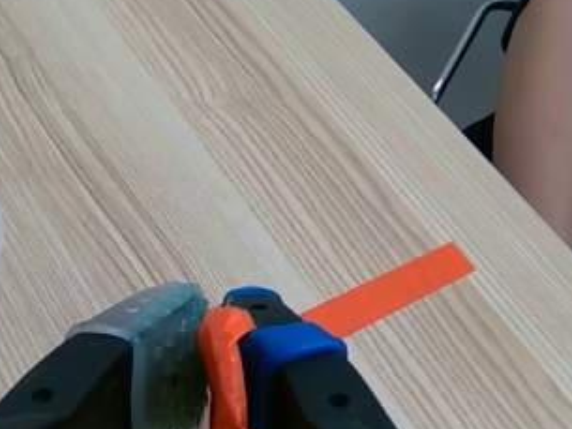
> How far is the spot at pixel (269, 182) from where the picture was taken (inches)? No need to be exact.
15 in
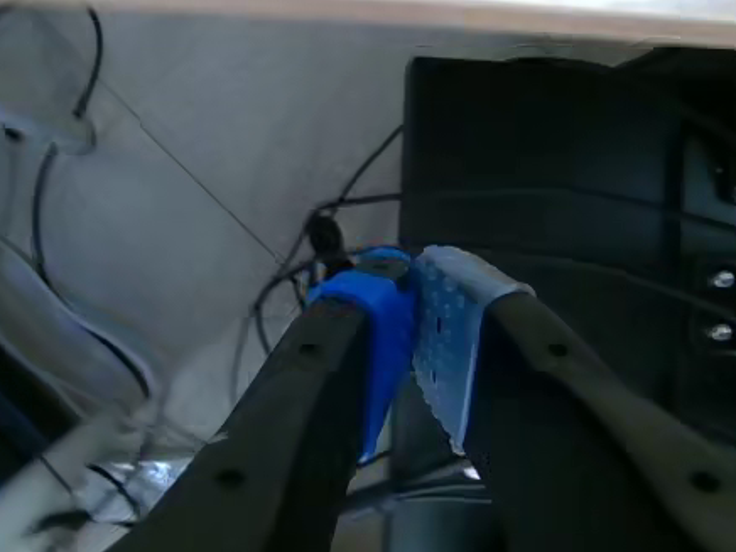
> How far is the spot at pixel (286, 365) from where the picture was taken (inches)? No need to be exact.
4 in
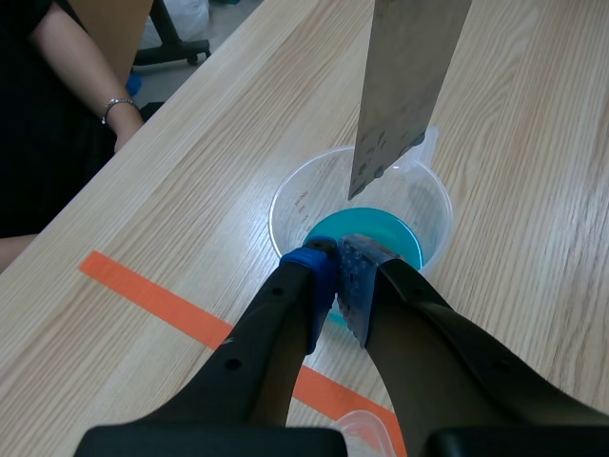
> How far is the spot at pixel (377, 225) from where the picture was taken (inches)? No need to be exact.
10 in
